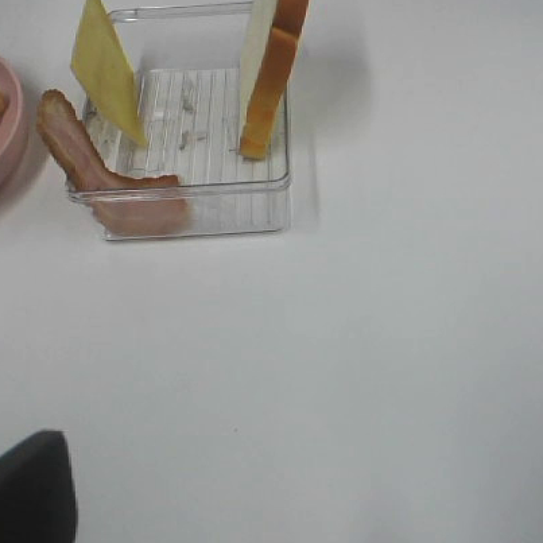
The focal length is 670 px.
Query: How far in front of the tool tip does the bacon strip sit along the gripper's axis, ignoring sideways offset?
Result: Roughly 29.7 cm.
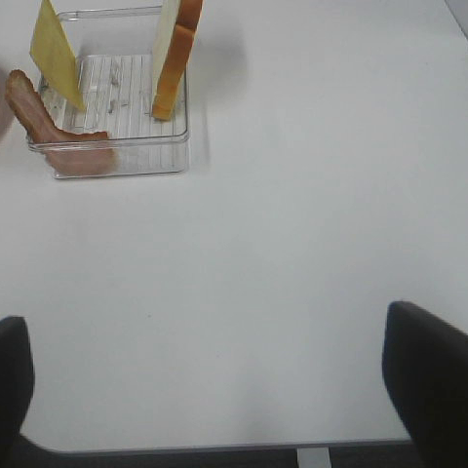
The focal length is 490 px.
Query: How far in front of the tool tip does the bacon strip sit along the gripper's axis, ignoring sideways offset?
Result: Roughly 29.7 cm.
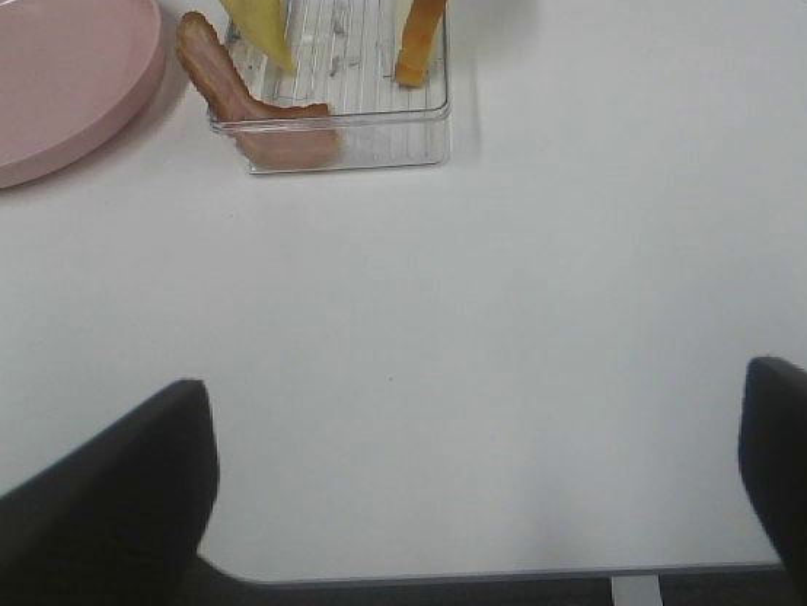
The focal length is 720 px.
Query: How far in front of the tool tip does the bacon strip sit along the gripper's axis, ignoring sideways offset?
Result: Roughly 30.0 cm.
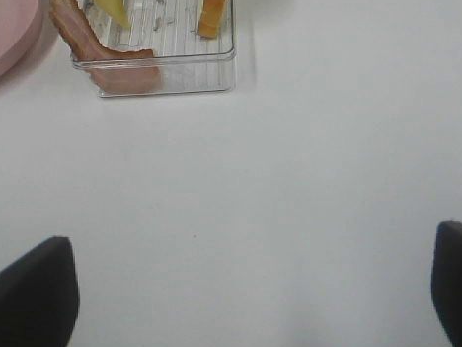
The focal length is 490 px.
Query: How far in front of the tool tip does the bacon strip sit along the gripper's axis, ignoring sideways offset?
Result: Roughly 29.7 cm.
